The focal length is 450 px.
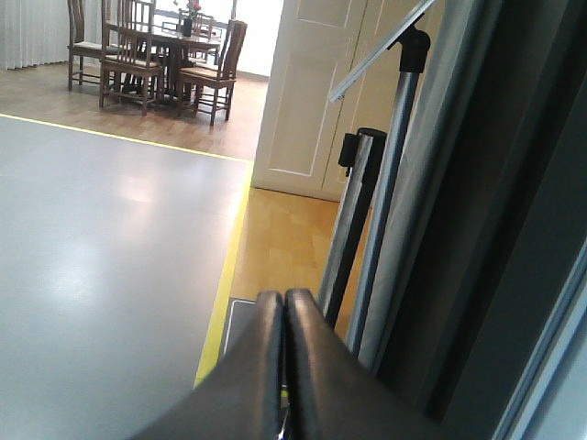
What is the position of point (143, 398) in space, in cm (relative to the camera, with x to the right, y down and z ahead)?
(-38.5, 55.4, 128.1)

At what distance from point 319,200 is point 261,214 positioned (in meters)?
0.505

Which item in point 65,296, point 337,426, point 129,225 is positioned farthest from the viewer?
point 129,225

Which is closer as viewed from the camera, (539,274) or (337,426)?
(337,426)

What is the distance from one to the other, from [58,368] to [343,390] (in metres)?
1.470

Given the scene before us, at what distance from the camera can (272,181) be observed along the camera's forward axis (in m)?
2.967

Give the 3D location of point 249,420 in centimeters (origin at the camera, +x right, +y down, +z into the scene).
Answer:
(-0.4, 3.0, 6.3)

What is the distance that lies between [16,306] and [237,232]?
112.6 cm

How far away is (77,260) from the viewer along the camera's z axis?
1830 millimetres

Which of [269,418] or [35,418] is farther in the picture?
[35,418]

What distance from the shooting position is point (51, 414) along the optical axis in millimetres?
1171

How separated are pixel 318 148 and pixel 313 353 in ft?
9.209

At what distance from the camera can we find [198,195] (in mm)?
2706

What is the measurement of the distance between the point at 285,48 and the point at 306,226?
1.046 meters

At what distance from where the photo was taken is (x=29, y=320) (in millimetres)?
1472

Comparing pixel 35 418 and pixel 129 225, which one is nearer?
pixel 35 418

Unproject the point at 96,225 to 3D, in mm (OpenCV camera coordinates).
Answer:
(-863, 114, 2134)

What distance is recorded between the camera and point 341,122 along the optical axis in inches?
109.18

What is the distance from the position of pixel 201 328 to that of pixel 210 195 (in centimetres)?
124.3

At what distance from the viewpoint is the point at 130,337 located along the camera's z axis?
4.867ft

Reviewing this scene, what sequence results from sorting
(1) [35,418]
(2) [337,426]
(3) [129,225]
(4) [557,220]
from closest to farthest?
1. (2) [337,426]
2. (4) [557,220]
3. (1) [35,418]
4. (3) [129,225]

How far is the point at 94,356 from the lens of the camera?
4.520 ft

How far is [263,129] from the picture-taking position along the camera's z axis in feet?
9.341
